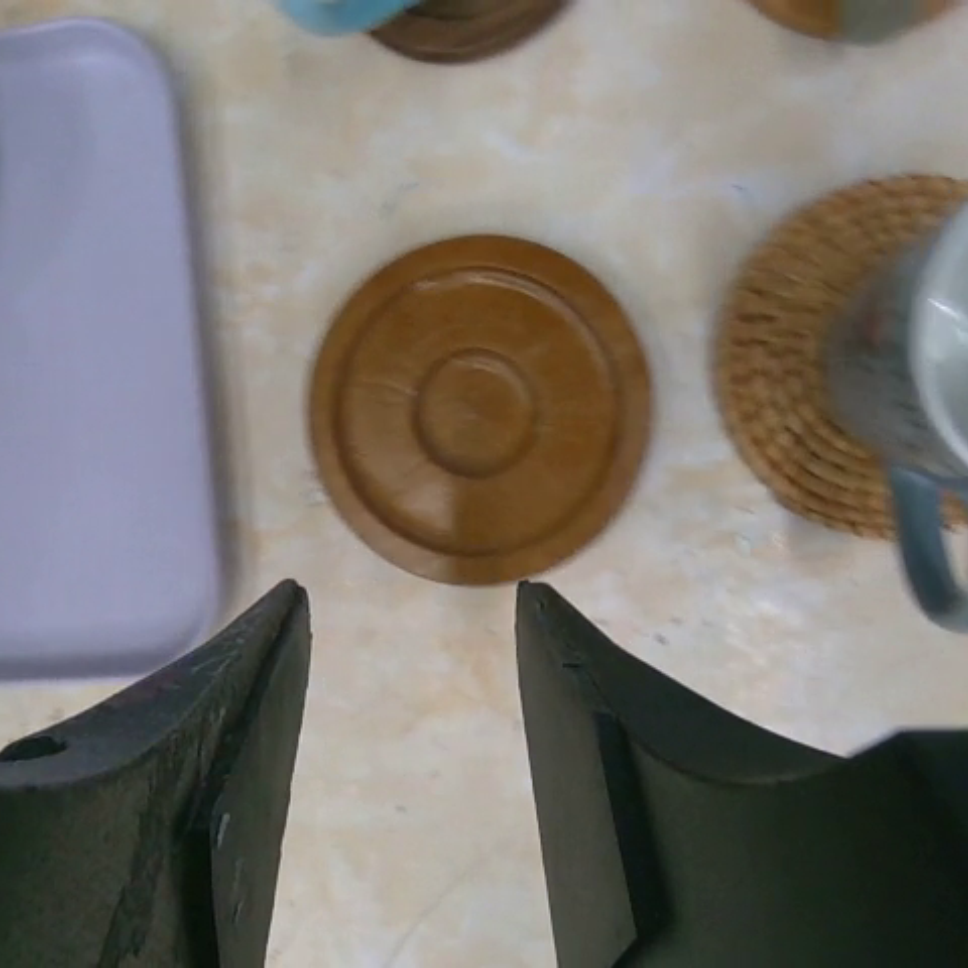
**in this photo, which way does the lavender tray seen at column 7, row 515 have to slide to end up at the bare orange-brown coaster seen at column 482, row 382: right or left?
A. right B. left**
A. right

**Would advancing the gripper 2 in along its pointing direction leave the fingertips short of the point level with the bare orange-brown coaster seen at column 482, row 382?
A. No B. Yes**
B. Yes

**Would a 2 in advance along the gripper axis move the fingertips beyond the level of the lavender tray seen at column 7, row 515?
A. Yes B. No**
B. No

